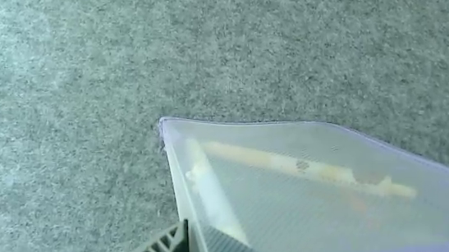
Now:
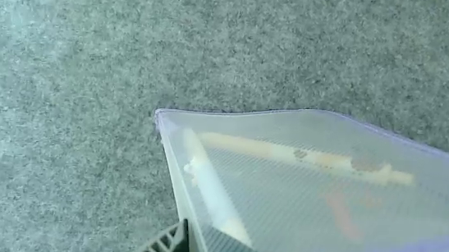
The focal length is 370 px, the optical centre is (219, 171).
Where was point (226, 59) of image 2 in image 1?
[219, 68]
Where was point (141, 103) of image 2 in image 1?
[142, 117]
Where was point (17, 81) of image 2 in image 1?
[22, 112]
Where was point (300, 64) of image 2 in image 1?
[291, 63]
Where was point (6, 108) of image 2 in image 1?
[13, 139]
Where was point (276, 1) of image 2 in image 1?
[258, 10]
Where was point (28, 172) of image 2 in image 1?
[38, 197]
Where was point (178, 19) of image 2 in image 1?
[169, 38]
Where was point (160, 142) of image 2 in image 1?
[164, 150]
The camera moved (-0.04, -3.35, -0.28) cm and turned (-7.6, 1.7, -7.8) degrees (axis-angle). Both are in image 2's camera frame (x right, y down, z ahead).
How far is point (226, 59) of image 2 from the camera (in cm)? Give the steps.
Match in image 1: (219, 68)
Lens distortion: small
Corrected for the turn = (219, 68) rotated by (7.6, -1.7, 7.8) degrees = (226, 13)
Disparity in y = 13 - 59 = -46 px
Pixels from centre = 13 - 171 = -158 px
Depth = (focal length * move down - pixels from centre * move ahead) / disparity = (370 * (-3.35) - (-158) * (-0.28)) / (-46) = (-1239.5 - 44.24) / (-46) = -1283.74 / (-46) = 27.9 cm
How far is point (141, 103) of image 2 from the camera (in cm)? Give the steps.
Match in image 1: (142, 117)
Lens distortion: small
Corrected for the turn = (142, 117) rotated by (7.6, -1.7, 7.8) degrees = (140, 54)
Disparity in y = 54 - 103 = -49 px
Pixels from centre = 54 - 171 = -117 px
Depth = (focal length * move down - pixels from centre * move ahead) / disparity = (370 * (-3.35) - (-117) * (-0.28)) / (-49) = (-1239.5 - 32.76) / (-49) = -1272.26 / (-49) = 26.0 cm
